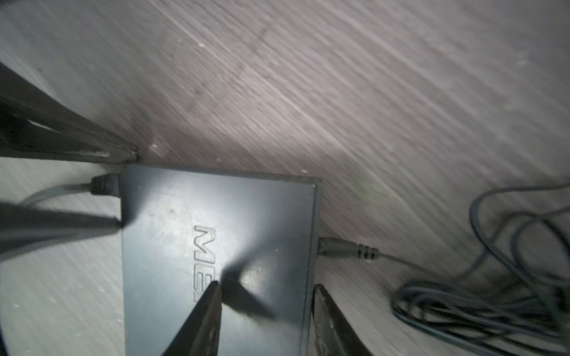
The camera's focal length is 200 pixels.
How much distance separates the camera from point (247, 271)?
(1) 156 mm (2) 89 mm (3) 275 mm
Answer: (2) 89 mm
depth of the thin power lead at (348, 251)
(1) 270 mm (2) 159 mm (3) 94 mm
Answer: (3) 94 mm
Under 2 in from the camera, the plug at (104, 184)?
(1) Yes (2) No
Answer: (2) No
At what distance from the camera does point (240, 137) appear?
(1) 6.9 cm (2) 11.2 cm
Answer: (2) 11.2 cm
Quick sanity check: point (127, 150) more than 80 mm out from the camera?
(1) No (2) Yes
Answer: (2) Yes
